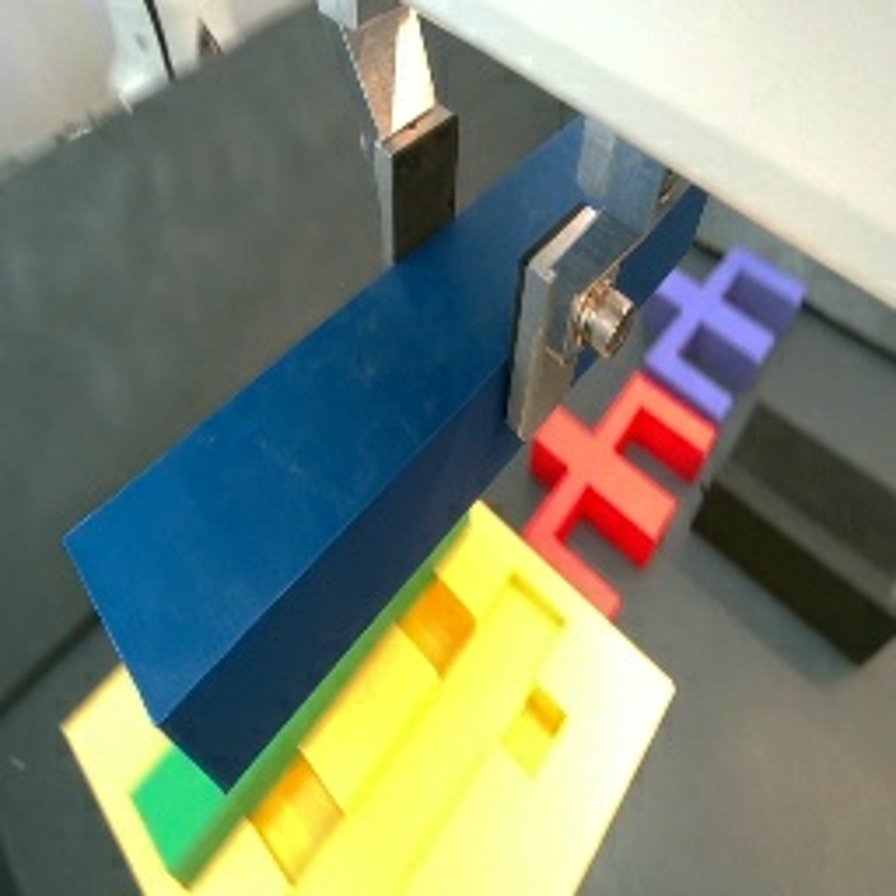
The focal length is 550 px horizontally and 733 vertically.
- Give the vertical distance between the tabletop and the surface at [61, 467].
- approx. 0.059 m
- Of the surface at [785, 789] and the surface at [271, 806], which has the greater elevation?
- the surface at [271, 806]
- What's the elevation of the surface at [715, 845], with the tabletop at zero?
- approx. 0.000 m
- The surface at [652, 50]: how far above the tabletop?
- approx. 0.314 m
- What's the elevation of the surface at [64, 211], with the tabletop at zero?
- approx. 0.136 m
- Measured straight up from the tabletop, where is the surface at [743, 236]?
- approx. 0.017 m
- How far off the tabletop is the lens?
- approx. 0.344 m
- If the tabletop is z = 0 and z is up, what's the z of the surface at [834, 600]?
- approx. 0.030 m
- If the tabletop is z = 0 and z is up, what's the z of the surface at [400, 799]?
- approx. 0.046 m
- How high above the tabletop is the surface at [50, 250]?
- approx. 0.128 m
